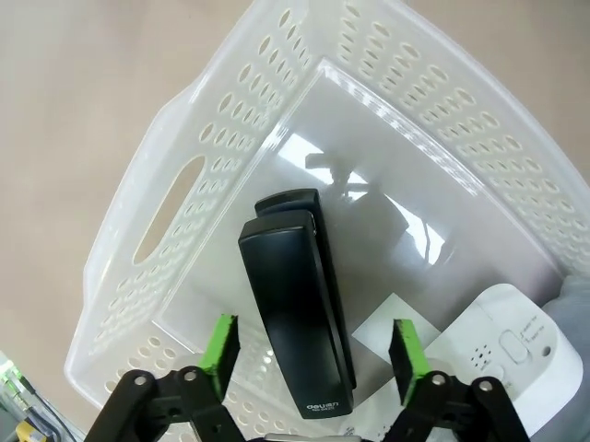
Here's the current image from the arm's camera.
[request] What's the camera's distance to point 73,19?
A. 176 mm
B. 33 mm
C. 101 mm
D. 58 mm
[reply] A. 176 mm
[request] What's the camera's distance to point 418,116?
A. 81 mm
B. 237 mm
C. 47 mm
D. 139 mm
[reply] D. 139 mm
[request] What's the camera's distance to point 535,277?
A. 144 mm
B. 102 mm
[reply] A. 144 mm
[request] What's the camera's distance to point 31,378?
A. 278 mm
B. 400 mm
[reply] A. 278 mm
[request] What's the camera's distance to point 309,133?
A. 74 mm
B. 160 mm
C. 34 mm
D. 346 mm
[reply] B. 160 mm
